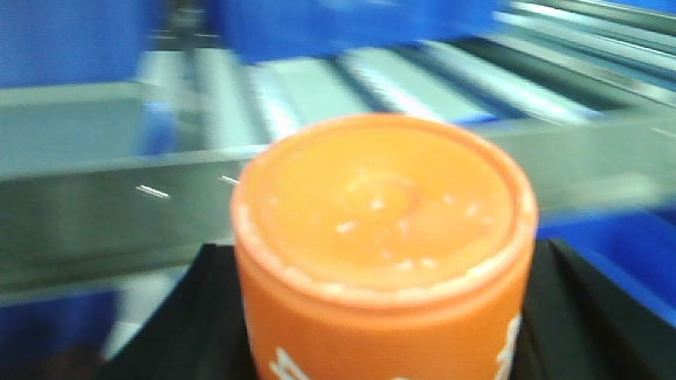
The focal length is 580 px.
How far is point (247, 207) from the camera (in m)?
0.086
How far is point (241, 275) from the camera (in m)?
0.083
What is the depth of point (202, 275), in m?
0.100
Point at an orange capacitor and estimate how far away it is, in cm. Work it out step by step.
Position in the image: (385, 260)
Edge pixels: (238, 267), (530, 267)
Size in pixels = 530 − 238 = 292 px
Actual size ≈ 4.1 cm
Distance = focal length × actual size ÷ size in pixels = 580 × 4.1 ÷ 292 = 8.1 cm
